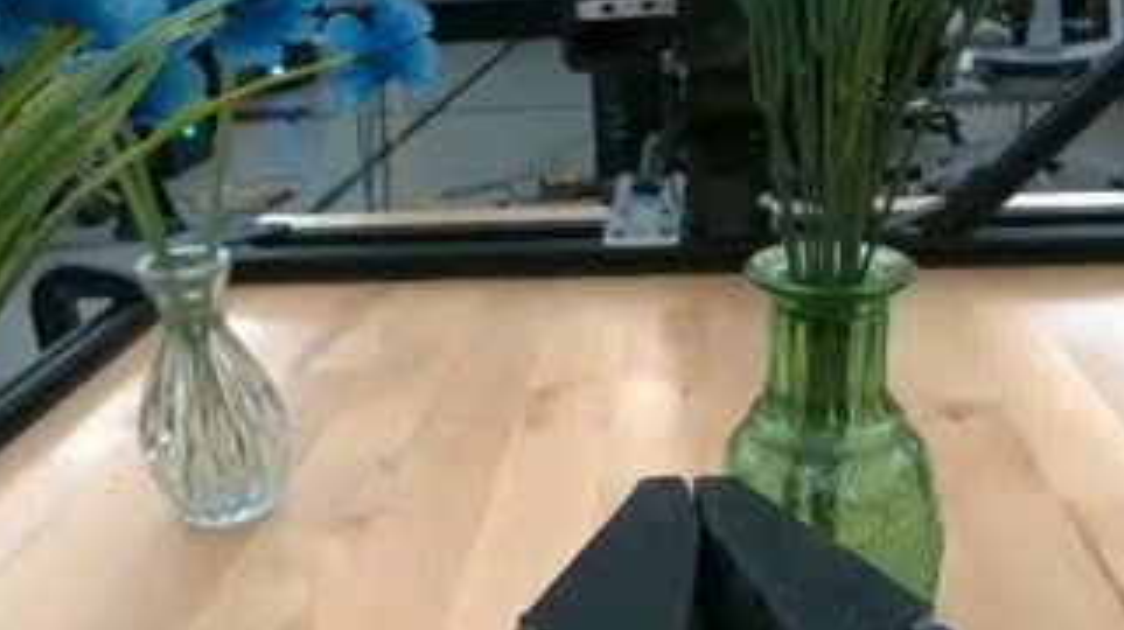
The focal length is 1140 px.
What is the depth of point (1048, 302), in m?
0.68
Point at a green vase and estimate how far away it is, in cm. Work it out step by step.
Location: (828, 446)
Endpoints: (740, 425), (912, 425)
Span in pixels = 912 - 740 = 172 px
Actual span ≈ 5.2 cm
Depth = focal length * actual span / span in pixels = 1140 * 5.2 / 172 = 34.5 cm
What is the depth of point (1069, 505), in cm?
46.1
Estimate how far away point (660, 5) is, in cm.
58.1
